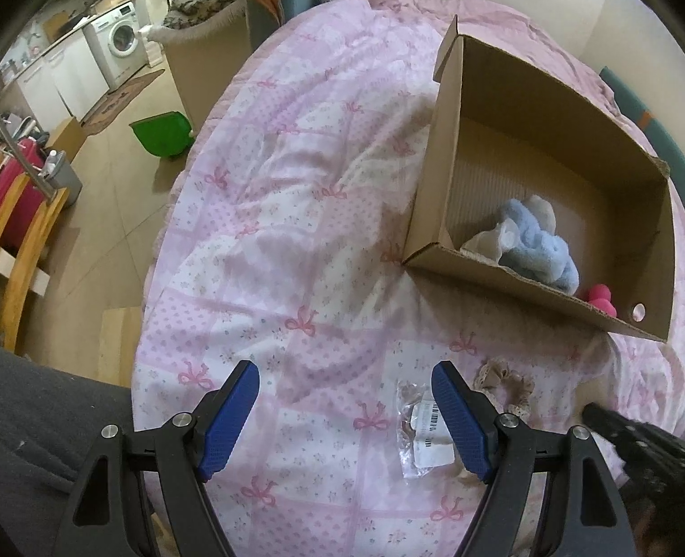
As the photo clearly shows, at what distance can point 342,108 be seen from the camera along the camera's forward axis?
0.916ft

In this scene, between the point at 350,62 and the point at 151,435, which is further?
the point at 350,62

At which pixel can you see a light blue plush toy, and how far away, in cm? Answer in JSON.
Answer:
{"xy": [539, 244], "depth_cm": 15.6}

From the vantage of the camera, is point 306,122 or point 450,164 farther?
point 306,122

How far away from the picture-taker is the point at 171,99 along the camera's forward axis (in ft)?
3.841

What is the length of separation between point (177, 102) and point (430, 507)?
1861mm

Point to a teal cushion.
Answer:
(653, 132)

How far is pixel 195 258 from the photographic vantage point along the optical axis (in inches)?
8.19

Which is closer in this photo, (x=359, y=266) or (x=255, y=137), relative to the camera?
(x=359, y=266)

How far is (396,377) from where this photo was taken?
0.180 m

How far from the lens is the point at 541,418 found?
16.8 cm

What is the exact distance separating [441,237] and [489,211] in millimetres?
139

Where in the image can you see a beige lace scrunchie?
(505,381)

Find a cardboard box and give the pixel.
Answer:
(519, 285)

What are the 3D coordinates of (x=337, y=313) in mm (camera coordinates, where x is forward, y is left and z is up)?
(195, 3, -25)

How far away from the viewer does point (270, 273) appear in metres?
0.203

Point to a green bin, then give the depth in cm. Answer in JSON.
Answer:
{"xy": [162, 134], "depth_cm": 76.3}

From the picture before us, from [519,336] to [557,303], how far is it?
2.09 inches

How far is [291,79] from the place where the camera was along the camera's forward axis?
0.262 meters

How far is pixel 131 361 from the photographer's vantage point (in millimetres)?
478

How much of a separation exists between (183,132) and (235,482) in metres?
1.053

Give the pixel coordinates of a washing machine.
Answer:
[120, 45]

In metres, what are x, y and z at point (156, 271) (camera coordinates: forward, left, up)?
(0.211, 0.169, 0.008)
